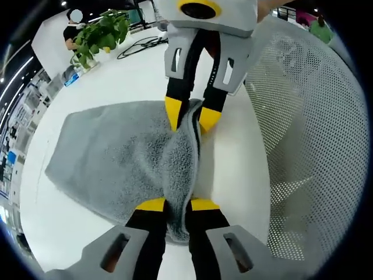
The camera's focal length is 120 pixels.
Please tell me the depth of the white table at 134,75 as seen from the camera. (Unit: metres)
0.28 m.
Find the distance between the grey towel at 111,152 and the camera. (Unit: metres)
0.14 m.
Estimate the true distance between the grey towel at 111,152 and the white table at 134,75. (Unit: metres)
0.24 m.
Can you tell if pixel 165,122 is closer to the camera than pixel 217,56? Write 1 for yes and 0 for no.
0
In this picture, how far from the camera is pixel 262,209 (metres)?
0.10 m.
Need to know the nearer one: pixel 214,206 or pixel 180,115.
Pixel 214,206.
